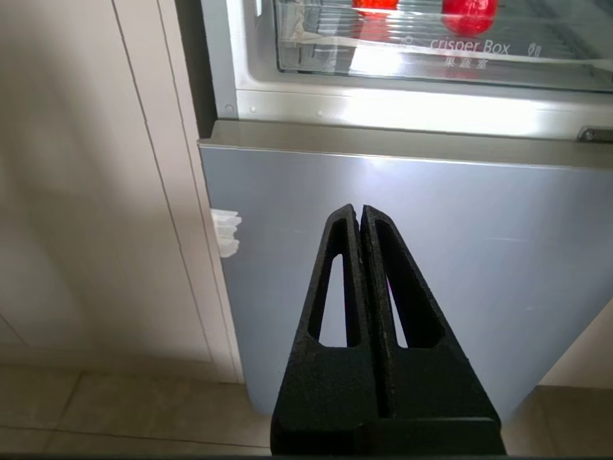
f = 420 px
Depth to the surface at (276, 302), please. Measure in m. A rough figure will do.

0.73

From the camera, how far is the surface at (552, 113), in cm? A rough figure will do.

52

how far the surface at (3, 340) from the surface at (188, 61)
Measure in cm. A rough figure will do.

96

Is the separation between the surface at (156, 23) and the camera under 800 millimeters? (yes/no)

yes

